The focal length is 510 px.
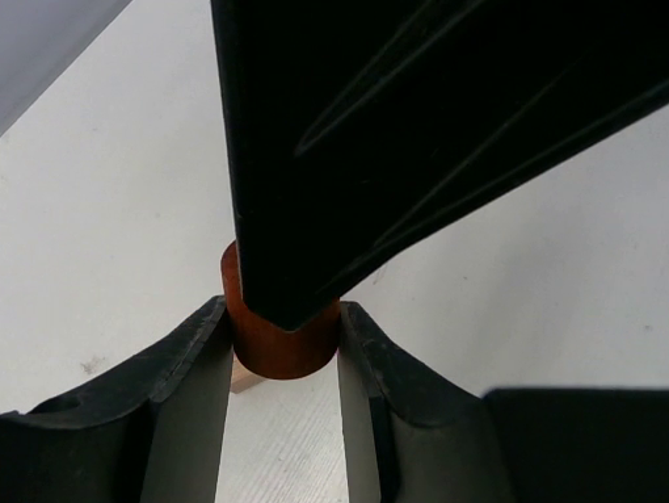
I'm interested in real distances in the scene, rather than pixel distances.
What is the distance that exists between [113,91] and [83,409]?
531mm

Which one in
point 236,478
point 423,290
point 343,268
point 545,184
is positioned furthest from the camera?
point 545,184

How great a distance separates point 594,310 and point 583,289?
0.057 ft

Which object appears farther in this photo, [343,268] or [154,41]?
[154,41]

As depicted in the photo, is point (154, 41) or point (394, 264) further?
point (154, 41)

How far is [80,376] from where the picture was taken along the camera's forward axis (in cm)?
40.0

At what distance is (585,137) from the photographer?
6.8 centimetres

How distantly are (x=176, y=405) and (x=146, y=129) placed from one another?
46.9 centimetres

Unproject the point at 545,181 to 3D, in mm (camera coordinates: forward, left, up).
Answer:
(431, -173, 57)

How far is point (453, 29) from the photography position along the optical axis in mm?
63

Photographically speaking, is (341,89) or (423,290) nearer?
(341,89)

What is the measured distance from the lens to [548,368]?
37.0 cm

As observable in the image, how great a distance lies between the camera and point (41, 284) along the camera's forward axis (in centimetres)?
43.8

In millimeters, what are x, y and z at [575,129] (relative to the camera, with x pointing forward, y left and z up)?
(68, -31, 16)

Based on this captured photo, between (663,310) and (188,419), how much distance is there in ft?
1.282

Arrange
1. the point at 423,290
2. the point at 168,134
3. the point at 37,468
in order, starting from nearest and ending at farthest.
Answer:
the point at 37,468 < the point at 423,290 < the point at 168,134

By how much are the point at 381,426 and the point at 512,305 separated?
0.346 meters

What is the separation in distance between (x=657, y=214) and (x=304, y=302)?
1.339 feet

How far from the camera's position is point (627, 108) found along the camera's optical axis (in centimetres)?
6.5

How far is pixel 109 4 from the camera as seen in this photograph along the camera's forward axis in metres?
0.598

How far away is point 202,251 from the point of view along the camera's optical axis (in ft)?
1.426

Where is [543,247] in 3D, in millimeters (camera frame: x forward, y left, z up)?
(407, -162, 3)

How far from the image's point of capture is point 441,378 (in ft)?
0.293
